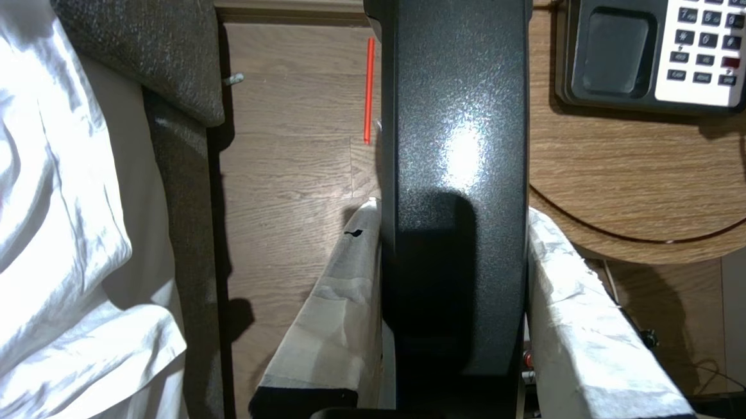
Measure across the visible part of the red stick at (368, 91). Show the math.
Physical size ≈ 23.7 cm
Endpoints: (366, 143), (371, 37)
Apparent size = sqrt((371 - 366)^2 + (143 - 37)^2) = 106 px
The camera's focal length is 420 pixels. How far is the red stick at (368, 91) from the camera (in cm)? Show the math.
Distance from the camera = focal length * physical size / apparent size = 420 * 23.7 / 106 = 93.9 cm
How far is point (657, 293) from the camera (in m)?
1.050
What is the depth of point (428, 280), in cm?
11.3
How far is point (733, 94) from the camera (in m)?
0.331
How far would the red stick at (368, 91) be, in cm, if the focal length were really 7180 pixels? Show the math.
Distance from the camera = focal length * physical size / apparent size = 7180 * 23.7 / 106 = 1605.3 cm
